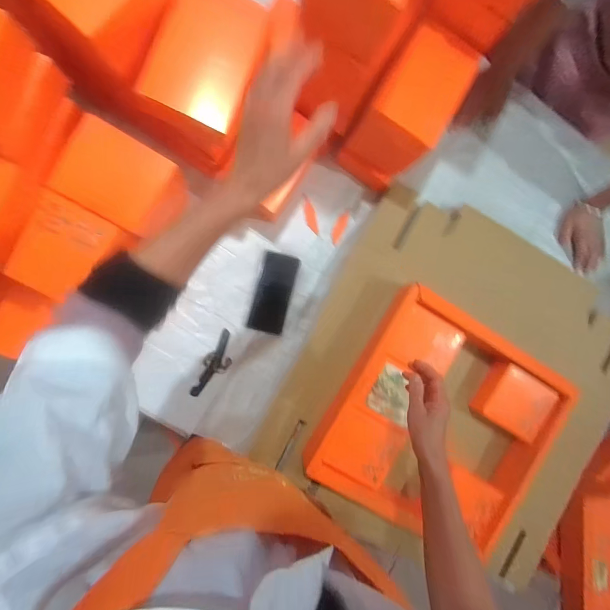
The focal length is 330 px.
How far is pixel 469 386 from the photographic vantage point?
2.331 ft

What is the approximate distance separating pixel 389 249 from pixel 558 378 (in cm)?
42.4

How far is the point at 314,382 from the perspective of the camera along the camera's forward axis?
655 mm

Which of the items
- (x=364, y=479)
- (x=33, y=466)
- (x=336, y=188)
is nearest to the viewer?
(x=33, y=466)

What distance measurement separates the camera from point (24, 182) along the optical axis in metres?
0.433

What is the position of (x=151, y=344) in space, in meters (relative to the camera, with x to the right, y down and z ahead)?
(-0.297, 0.077, 0.638)

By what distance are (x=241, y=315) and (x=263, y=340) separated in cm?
6.5

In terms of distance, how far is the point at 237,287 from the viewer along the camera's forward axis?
2.195 ft

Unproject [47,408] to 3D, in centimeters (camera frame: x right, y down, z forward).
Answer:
(-15.7, 6.3, 20.2)

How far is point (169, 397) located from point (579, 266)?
96.2cm

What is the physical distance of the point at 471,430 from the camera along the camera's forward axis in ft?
2.336

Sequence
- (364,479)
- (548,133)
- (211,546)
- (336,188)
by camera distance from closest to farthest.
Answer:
1. (211,546)
2. (364,479)
3. (336,188)
4. (548,133)

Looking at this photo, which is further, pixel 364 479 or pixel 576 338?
pixel 576 338

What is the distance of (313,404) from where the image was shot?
0.655m

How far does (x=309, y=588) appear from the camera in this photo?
0.602 ft

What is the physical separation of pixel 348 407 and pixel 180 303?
0.383 meters

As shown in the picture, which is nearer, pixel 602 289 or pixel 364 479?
pixel 364 479

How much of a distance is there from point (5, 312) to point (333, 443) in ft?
1.972

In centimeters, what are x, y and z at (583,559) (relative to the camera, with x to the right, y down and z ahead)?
(72.2, 66.0, 85.7)

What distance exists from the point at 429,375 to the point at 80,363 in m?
0.423

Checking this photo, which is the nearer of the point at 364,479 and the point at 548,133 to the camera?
the point at 364,479

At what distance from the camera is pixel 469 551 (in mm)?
402

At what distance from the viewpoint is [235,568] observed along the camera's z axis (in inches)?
7.78
